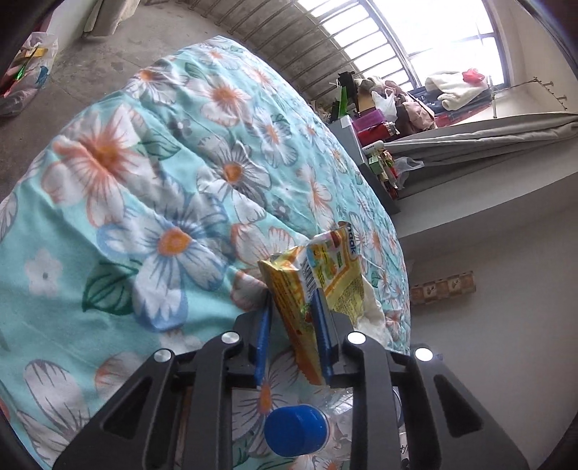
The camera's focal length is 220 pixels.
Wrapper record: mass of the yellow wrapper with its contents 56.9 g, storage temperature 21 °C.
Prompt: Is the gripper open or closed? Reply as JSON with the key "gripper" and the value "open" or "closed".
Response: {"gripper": "closed"}

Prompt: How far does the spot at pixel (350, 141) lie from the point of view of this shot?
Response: 93.6cm.

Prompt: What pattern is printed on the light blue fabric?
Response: Large flowers and leaves

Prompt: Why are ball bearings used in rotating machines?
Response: They reduce friction between moving parts so that shafts and wheels turn smoothly.

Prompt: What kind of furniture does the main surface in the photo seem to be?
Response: A bed

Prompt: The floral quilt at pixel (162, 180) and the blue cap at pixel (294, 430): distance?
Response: 14.5cm.

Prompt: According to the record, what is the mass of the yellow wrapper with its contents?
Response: The yellow wrapper with its contents has a mass of 56.9 g.

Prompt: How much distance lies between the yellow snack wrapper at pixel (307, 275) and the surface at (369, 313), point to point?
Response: 15.3cm.

